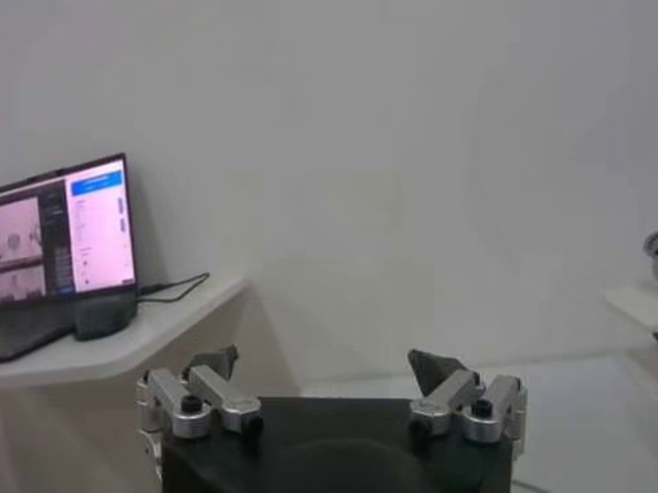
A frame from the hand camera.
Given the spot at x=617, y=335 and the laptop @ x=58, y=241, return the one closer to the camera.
spot at x=617, y=335
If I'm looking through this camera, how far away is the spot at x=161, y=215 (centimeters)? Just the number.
78.8
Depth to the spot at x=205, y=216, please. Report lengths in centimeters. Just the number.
76.8
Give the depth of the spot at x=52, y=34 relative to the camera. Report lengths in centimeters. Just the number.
77.3
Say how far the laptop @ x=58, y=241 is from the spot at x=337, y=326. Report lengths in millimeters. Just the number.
541
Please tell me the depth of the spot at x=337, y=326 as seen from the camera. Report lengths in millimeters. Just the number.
746
